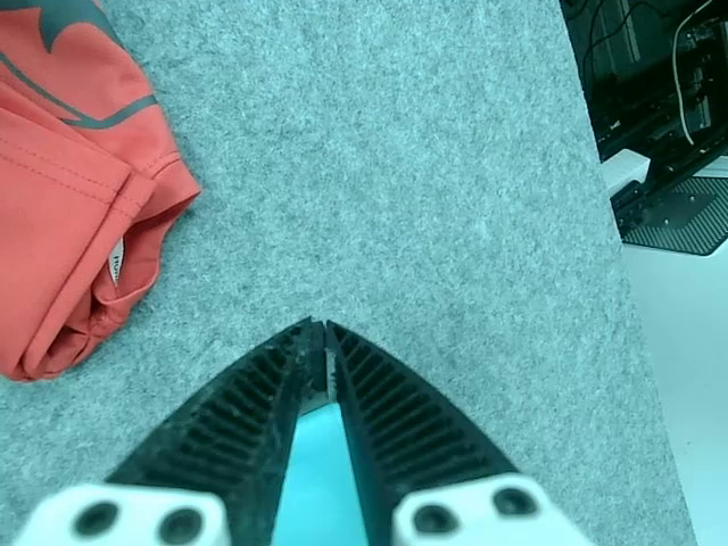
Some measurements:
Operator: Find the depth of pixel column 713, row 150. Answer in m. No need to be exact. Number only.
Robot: 1.21
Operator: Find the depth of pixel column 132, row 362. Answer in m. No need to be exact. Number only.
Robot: 0.25
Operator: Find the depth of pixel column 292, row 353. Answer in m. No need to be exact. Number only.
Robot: 0.12
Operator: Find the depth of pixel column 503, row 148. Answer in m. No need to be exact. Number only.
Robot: 0.33
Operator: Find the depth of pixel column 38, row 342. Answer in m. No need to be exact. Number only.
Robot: 0.20
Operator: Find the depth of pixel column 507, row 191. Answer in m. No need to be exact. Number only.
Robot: 0.33
